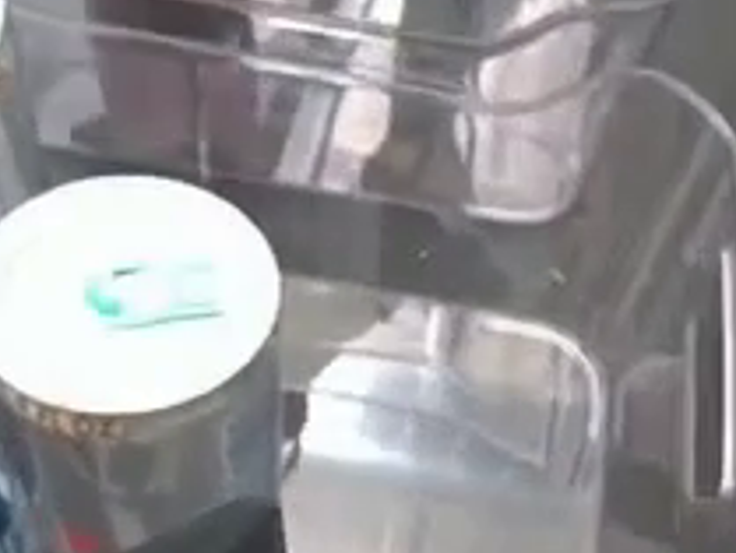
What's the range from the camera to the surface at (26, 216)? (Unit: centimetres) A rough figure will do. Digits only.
22
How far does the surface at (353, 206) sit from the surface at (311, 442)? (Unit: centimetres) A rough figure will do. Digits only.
10
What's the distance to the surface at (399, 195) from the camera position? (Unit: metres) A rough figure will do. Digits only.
0.41
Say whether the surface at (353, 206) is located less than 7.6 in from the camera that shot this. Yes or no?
No.
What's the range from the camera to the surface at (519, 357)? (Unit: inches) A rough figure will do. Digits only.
15
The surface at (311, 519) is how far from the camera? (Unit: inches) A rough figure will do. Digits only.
13
